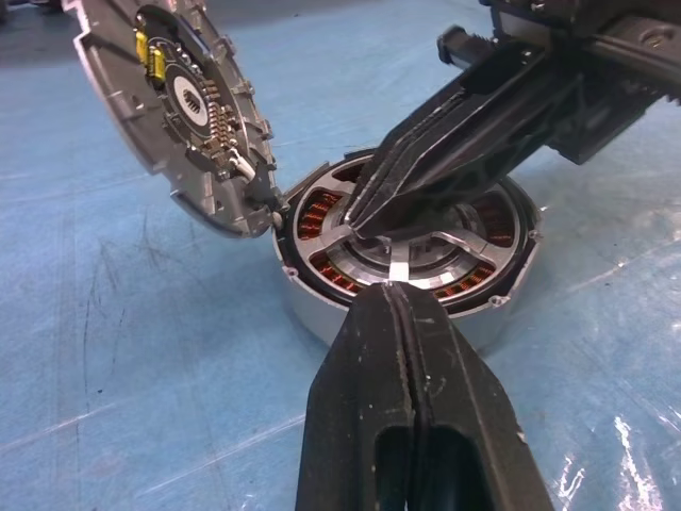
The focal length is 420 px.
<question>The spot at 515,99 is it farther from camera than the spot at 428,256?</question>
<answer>No</answer>
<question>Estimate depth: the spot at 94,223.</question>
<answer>About 21.2 centimeters</answer>
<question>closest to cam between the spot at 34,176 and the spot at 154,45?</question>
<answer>The spot at 154,45</answer>
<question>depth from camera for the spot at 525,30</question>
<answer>About 11.7 centimeters</answer>
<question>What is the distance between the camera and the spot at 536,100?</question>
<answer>About 11.5 centimeters</answer>
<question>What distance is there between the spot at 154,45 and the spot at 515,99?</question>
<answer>About 10.4 centimeters</answer>
